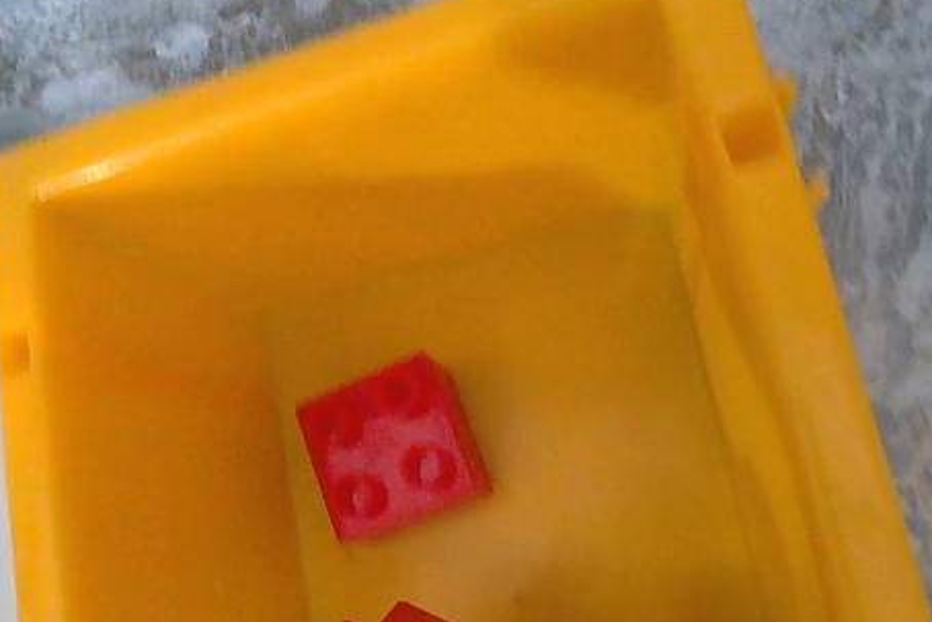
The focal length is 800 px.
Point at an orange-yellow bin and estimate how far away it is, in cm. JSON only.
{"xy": [115, 347], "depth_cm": 13.9}
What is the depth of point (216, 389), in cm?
16.9
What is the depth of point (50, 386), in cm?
12.4
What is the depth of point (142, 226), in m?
0.141
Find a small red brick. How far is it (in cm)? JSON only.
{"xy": [393, 444], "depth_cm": 16.6}
